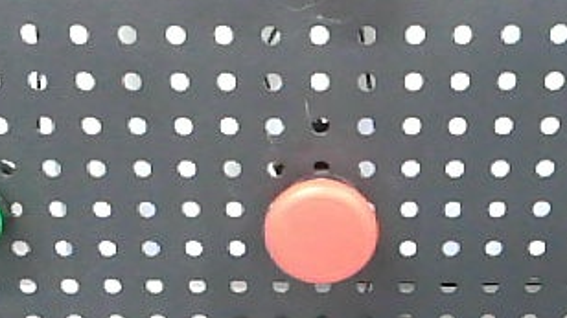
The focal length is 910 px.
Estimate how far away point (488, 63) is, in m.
0.302
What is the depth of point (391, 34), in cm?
29.8
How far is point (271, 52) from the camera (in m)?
0.301
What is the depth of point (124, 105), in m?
0.308
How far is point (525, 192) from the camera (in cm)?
32.1
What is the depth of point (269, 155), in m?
0.317
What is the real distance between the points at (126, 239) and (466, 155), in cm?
12.7
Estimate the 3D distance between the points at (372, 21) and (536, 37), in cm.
5.4
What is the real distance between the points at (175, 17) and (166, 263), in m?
0.091
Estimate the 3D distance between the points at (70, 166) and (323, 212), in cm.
9.2
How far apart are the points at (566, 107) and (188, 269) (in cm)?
14.7
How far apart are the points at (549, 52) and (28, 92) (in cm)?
17.6
